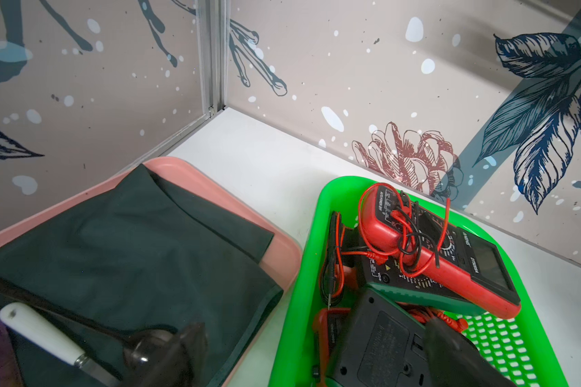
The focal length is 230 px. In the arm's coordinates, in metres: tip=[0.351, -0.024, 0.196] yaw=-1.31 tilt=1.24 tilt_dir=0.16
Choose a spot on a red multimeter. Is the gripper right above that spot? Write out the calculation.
Red multimeter: at (473, 273)
Spot straight below the gripper: (277, 370)
Gap right in the picture ≈ 0.192 m
Gap up in the picture ≈ 0.084 m
Picture right, in the arm's axes = (cos(yaw), sin(yaw)) = (cos(-1.31), sin(-1.31)) = (0.258, -0.966)
Picture up, in the arm's axes = (-sin(yaw), cos(yaw)) = (0.966, 0.258)
Move = gap right × picture right + gap up × picture up = 0.192 × (0.258, -0.966) + 0.084 × (0.966, 0.258) = (0.131, -0.164) m
Target = tip + move = (0.351, -0.024) + (0.131, -0.164) = (0.482, -0.188) m
Distance to move = √(0.131² + (-0.164)²) = 0.210 m
Lined up (within 0.02 m)? 0.210 ≥ 0.02, so no
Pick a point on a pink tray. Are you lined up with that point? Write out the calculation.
Pink tray: at (282, 259)
Spot straight below the gripper: (277, 370)
Gap right in the picture ≈ 0.008 m
Gap up in the picture ≈ 0.131 m
Picture right, in the arm's axes = (cos(yaw), sin(yaw)) = (cos(-1.31), sin(-1.31)) = (0.258, -0.966)
Picture up, in the arm's axes = (-sin(yaw), cos(yaw)) = (0.966, 0.258)
Move = gap right × picture right + gap up × picture up = 0.008 × (0.258, -0.966) + 0.131 × (0.966, 0.258) = (0.129, 0.026) m
Target = tip + move = (0.351, -0.024) + (0.129, 0.026) = (0.480, 0.002) m
Distance to move = √(0.129² + 0.026²) = 0.132 m
Lined up (within 0.02 m)? 0.132 ≥ 0.02, so no
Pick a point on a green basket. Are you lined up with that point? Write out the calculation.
Green basket: at (512, 343)
Spot straight below the gripper: (277, 370)
Gap right in the picture ≈ 0.261 m
Gap up in the picture ≈ 0.039 m
Picture right, in the arm's axes = (cos(yaw), sin(yaw)) = (cos(-1.31), sin(-1.31)) = (0.258, -0.966)
Picture up, in the arm's axes = (-sin(yaw), cos(yaw)) = (0.966, 0.258)
Move = gap right × picture right + gap up × picture up = 0.261 × (0.258, -0.966) + 0.039 × (0.966, 0.258) = (0.105, -0.242) m
Target = tip + move = (0.351, -0.024) + (0.105, -0.242) = (0.456, -0.266) m
Distance to move = √(0.105² + (-0.242)²) = 0.264 m
Lined up (within 0.02 m)? 0.264 ≥ 0.02, so no
